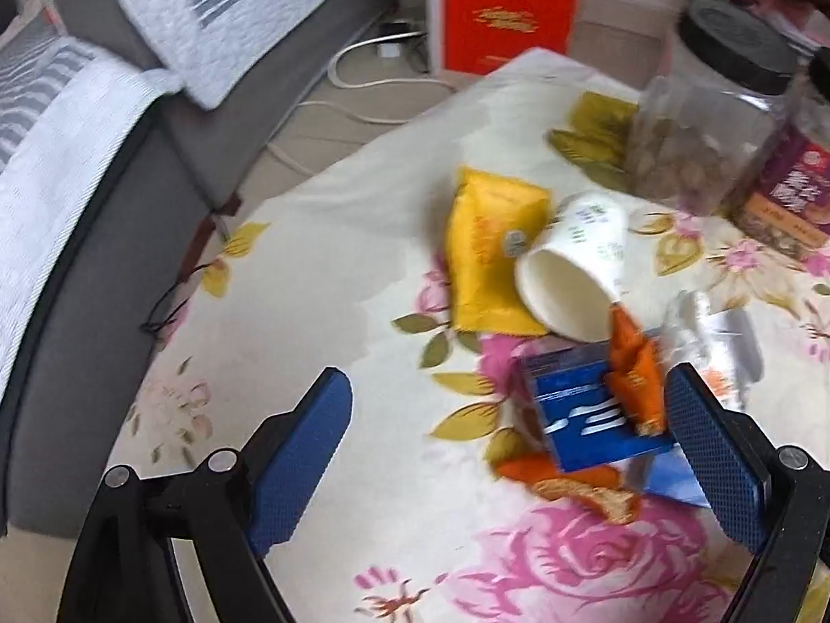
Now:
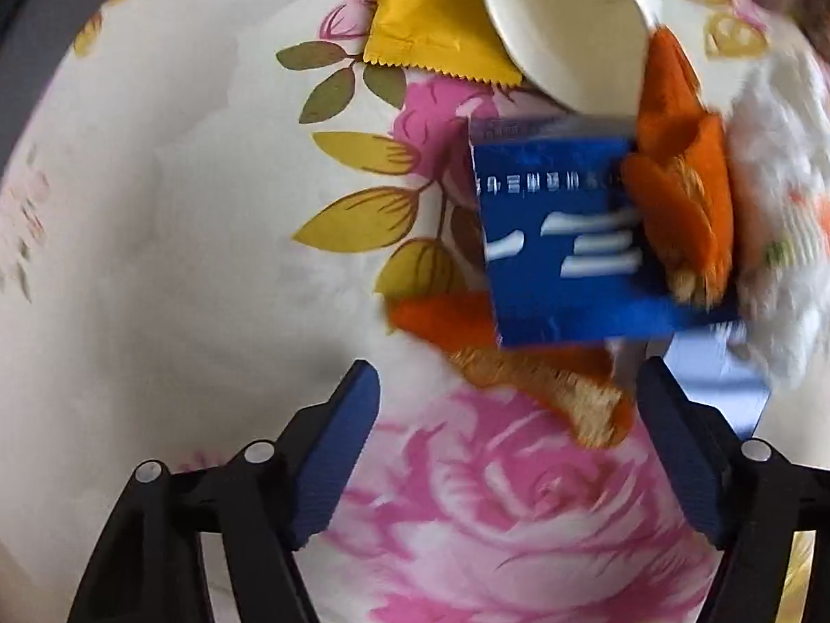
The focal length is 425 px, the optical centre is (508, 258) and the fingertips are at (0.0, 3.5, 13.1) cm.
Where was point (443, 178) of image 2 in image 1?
[512, 393]
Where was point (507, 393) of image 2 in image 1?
[567, 503]
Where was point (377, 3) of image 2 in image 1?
[453, 288]
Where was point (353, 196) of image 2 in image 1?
[463, 409]
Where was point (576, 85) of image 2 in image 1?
[578, 327]
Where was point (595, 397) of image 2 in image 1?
[617, 498]
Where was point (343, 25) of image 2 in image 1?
[432, 301]
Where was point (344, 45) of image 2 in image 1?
[437, 316]
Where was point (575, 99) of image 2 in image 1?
[579, 335]
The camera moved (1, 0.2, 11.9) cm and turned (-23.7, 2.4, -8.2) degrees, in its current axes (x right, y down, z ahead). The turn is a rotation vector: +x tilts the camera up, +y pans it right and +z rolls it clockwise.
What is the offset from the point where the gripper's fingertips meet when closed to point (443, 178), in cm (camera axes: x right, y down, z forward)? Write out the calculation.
Same point in image 1: (512, 393)
Lens distortion: small
Without the rotation = (512, 393) rotated by (23.7, -2.4, 8.2) degrees = (488, 211)
Shift in x = 488 - 443 = 45 px
Pixels from centre = 488 - 508 = -20 px
Depth = (focal length * move right - pixels from centre * move ahead) / shift = (425 * 1 - (-20) * 11.9) / 45 = (425 - (-238)) / 45 = 663 / 45 = 14.7 cm
Right of the camera = (x - centre x) * depth / focal length = (443 - 508) * 14.7 / 425 = -2.2 cm
Down from the camera = (y - centre y) * depth / focal length = (178 - 258) * 14.7 / 425 = -2.8 cm
From the fingertips = (right, down, depth) - fingertips = (-2.2, -2.8, 14.7) - (0.0, 3.5, 13.1) = (-2.2, -6.3, 1.6) cm
Between the fingers? no
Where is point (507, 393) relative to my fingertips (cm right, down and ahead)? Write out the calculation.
Same point in image 1: (567, 503)
Lens distortion: too large to triangulate
Depth: about 13.9 cm
Right of the camera: about 0.0 cm
Down from the camera: about 4.6 cm
From the fingertips = (right, down, depth) - fingertips = (0.0, 4.6, 13.9) - (0.0, 3.5, 13.1) = (0.0, 1.1, 0.8) cm
Between the fingers? maybe
